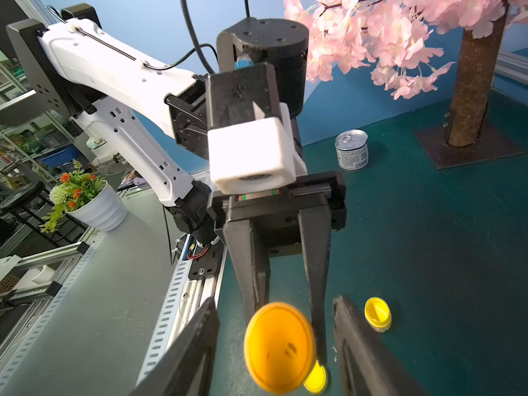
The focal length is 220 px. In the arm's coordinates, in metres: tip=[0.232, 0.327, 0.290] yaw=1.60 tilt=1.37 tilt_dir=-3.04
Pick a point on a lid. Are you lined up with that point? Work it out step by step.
Lid: at (279, 336)
Where the gripper would land, going straight down: (281, 324)
Gap right in the image: about -0.002 m
Gap up in the image: about -0.004 m
Image right, in the arm's axes = (cos(yaw), sin(yaw)) = (cos(1.60), sin(1.60)) = (-0.029, 1.000)
Image up, in the arm's axes = (-sin(yaw), cos(yaw)) = (-1.000, -0.029)
Move = gap right * image right + gap up * image up = -0.002 * (-0.029, 1.000) + (-0.004) * (-1.000, -0.029) = (0.004, -0.002) m
New position = tip + move = (0.232, 0.327) + (0.004, -0.002) = (0.236, 0.325) m
Length of the move = sqrt(0.004^2 + (-0.002)^2) = 0.004 m
Lined up (within 0.02 m)? 0.004 < 0.02, so yes
